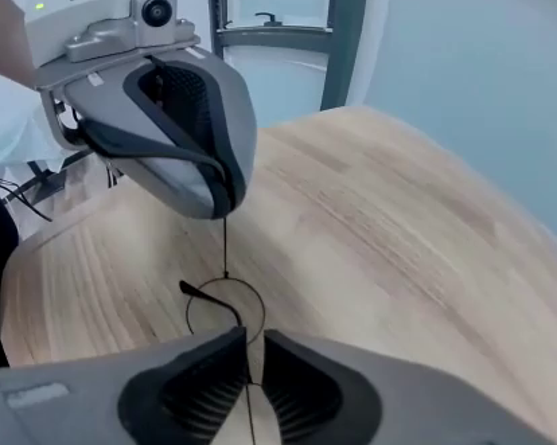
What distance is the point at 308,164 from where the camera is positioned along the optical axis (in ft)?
0.87

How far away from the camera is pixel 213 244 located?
0.17 m

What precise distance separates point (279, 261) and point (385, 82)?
0.92 metres

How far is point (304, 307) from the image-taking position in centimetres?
14.0

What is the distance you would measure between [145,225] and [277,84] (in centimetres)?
120.1

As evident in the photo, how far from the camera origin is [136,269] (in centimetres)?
13.9

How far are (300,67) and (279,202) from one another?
104.0cm

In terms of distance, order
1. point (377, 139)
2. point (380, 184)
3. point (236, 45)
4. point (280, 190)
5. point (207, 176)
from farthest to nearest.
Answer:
point (236, 45) → point (377, 139) → point (380, 184) → point (280, 190) → point (207, 176)

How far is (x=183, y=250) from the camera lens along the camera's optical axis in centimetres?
15.7

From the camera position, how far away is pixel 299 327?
130mm

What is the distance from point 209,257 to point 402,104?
92.9 centimetres

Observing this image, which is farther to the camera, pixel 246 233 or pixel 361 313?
pixel 246 233

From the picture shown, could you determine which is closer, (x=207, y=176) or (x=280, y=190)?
(x=207, y=176)

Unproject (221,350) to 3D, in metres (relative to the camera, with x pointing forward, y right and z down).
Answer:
(0.079, -0.024, 0.058)

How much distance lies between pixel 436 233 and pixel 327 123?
0.28 metres

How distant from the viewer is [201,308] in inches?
5.06

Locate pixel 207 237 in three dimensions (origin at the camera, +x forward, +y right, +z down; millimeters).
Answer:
(170, -62, 13)

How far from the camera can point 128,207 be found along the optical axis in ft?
0.60

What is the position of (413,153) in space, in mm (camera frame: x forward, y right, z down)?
(341, 253, -127)

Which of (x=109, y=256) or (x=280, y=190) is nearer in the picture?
(x=109, y=256)

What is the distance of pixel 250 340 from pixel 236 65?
158.1cm

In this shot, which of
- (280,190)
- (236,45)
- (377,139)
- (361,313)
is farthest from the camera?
(236,45)

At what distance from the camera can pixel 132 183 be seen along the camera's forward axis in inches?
8.22
